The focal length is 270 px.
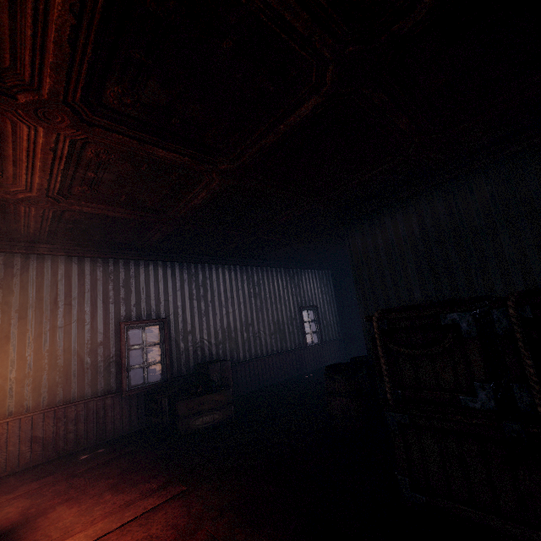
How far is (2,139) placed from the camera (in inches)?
105

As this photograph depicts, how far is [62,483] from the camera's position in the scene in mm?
3861

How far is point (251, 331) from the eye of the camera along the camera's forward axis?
8367 millimetres

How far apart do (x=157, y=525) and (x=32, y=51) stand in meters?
4.27

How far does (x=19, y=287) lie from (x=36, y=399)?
2.06 metres

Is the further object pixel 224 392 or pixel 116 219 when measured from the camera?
pixel 224 392

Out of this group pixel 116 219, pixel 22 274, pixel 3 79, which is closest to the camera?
pixel 3 79

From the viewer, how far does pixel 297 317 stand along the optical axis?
988 cm

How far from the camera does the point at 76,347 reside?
5.41m

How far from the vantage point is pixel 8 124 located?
2494mm

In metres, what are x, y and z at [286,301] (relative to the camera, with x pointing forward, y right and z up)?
(9.72, 0.59, -1.11)

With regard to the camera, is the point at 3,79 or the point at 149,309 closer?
the point at 3,79

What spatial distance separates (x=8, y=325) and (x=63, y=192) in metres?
2.99

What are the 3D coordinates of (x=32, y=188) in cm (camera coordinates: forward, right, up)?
(350, -308, 107)

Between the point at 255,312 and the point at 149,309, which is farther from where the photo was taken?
the point at 255,312

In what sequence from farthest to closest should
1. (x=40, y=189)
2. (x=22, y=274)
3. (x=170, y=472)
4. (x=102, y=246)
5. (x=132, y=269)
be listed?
(x=132, y=269)
(x=102, y=246)
(x=22, y=274)
(x=170, y=472)
(x=40, y=189)

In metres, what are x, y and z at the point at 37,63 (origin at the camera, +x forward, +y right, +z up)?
(2.00, -1.73, 1.53)

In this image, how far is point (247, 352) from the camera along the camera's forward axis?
26.5 feet

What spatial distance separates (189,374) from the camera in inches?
267

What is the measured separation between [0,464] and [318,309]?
29.5ft

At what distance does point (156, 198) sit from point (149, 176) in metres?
0.62

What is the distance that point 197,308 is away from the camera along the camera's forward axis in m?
7.34

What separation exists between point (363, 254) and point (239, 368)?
474cm
